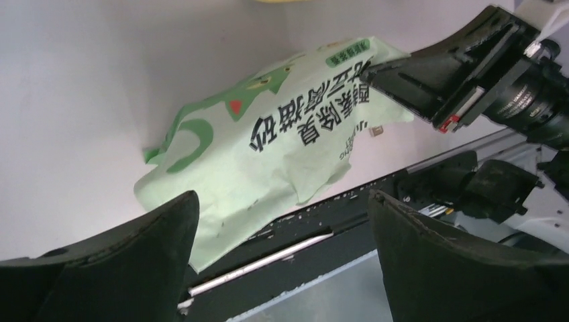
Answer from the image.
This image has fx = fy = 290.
The left/right gap between the gripper fingers and the light green printed bag at (x=255, y=149) measures 2 centimeters to the left.
Depth-wise, along the approach, the light green printed bag at (x=255, y=149) lies in front of the fingers by 7 centimeters.
